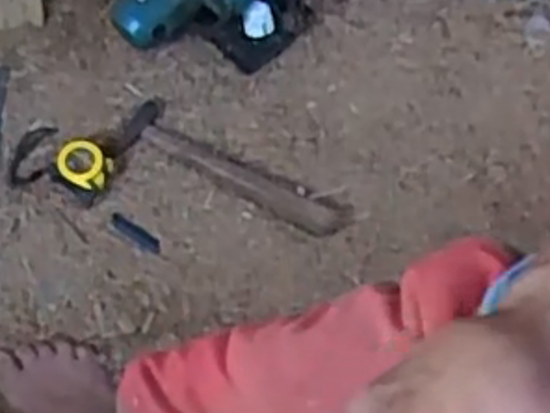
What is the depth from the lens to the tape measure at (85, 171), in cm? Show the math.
Edge pixels: (59, 147), (109, 187)
Real size across the view: about 7.9 cm
Apparent size = sqrt((109 - 59)^2 + (187 - 147)^2) = 64 px
Focal length: about 1100 px
Depth = focal length * real size / apparent size = 1100 * 7.9 / 64 = 135.8 cm
